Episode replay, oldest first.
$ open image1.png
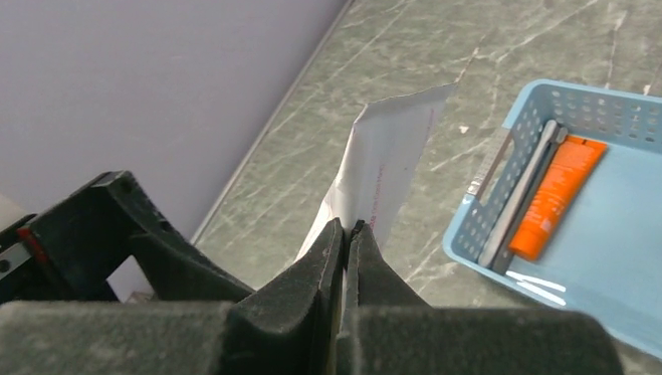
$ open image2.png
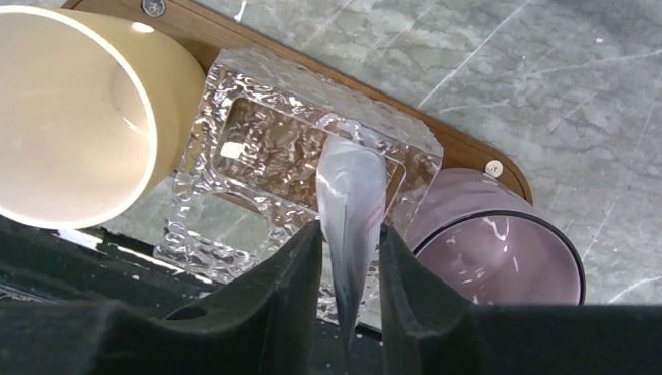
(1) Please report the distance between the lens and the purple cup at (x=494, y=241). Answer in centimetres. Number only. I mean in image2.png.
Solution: 27.1
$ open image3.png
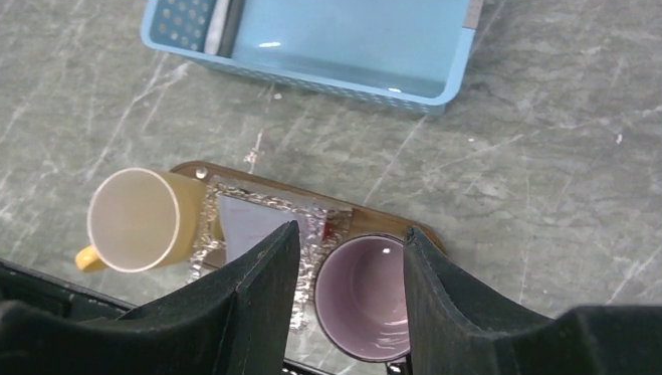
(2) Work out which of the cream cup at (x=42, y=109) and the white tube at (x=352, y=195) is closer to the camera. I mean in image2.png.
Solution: white tube
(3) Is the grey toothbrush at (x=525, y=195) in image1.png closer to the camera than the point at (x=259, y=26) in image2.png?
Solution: No.
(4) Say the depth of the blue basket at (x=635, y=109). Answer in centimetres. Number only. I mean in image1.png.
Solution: 38.4
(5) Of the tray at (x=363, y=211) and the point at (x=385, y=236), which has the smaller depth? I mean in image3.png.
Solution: point at (x=385, y=236)
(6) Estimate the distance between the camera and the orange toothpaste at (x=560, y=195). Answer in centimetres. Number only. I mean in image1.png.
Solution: 42.8
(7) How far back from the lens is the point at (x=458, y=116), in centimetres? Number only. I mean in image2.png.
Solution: 28.0
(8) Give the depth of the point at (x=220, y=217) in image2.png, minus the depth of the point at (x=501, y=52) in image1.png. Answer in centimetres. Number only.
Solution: -37.9
